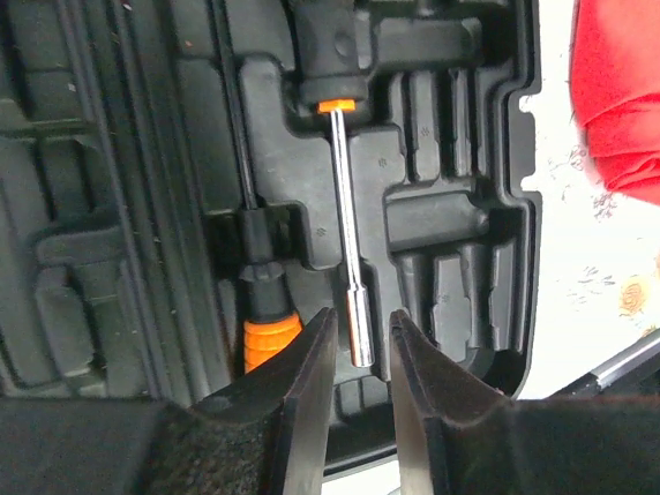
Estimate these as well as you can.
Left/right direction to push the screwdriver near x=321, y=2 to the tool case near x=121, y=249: left.
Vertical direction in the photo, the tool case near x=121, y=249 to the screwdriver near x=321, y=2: up.
